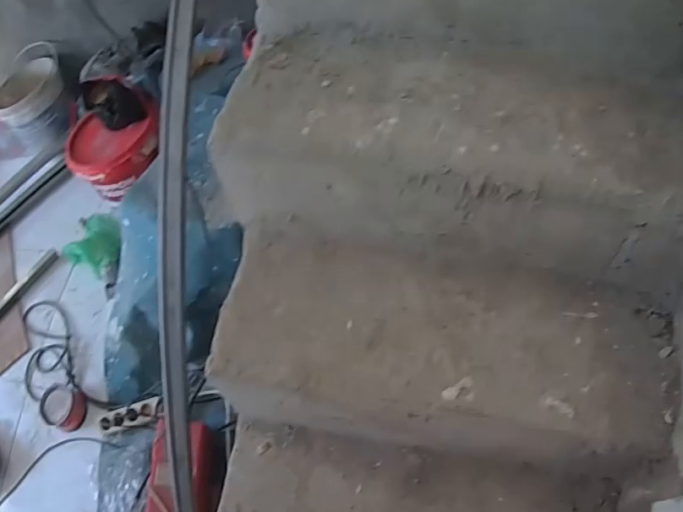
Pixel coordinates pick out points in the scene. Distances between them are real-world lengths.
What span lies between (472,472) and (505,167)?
1.736ft

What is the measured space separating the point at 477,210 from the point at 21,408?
1.509 metres

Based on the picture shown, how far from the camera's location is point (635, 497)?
0.687m

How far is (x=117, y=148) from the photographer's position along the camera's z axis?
1.390 metres

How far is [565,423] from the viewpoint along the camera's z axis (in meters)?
0.666

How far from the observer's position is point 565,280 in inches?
31.06

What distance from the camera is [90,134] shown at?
1.454 meters

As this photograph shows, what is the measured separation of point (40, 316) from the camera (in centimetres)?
156.8

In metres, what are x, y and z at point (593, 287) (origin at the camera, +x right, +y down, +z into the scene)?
(0.410, 0.038, 0.777)

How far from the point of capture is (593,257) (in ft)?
2.406

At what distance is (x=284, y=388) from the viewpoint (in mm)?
738

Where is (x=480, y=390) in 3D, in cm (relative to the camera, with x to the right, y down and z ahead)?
(19.7, 18.5, 69.7)

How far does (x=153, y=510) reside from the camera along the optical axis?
3.296 feet

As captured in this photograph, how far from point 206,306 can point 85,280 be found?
65.3 centimetres

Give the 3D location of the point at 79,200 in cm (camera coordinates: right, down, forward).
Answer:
(-98.4, -24.7, 180.0)

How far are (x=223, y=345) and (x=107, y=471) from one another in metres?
0.802
